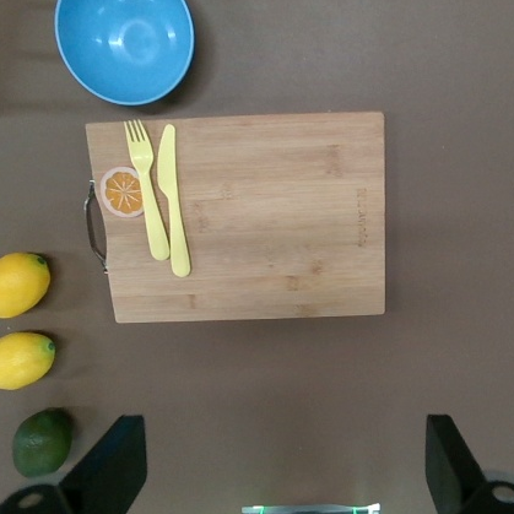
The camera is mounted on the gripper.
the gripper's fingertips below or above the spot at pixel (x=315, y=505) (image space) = above
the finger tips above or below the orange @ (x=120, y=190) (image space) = below
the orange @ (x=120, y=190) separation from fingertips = 44 cm
